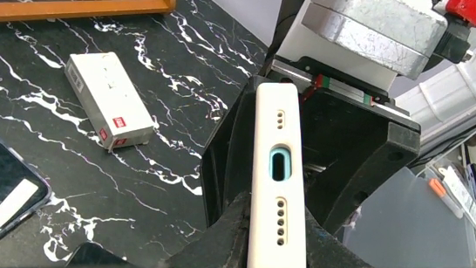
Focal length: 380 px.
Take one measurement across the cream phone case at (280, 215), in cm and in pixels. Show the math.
Real span ≈ 1.2 cm
Edge pixels: (251, 214), (304, 216)
Span in pixels = sqrt((304 - 251)^2 + (216 - 214)^2) = 53 px
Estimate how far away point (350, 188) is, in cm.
19.9
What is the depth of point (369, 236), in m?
0.653
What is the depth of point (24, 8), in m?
0.428
